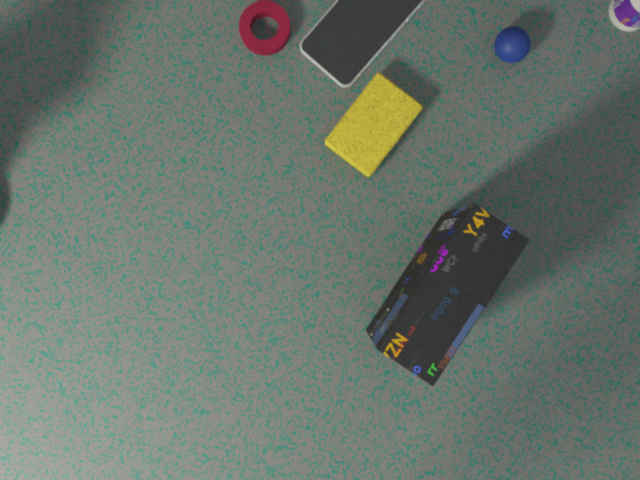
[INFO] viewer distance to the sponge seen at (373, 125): 34.9 inches
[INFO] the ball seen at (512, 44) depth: 34.4 inches
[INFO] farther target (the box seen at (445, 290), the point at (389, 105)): The point at (389, 105)
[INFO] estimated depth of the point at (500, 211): 35.9 inches
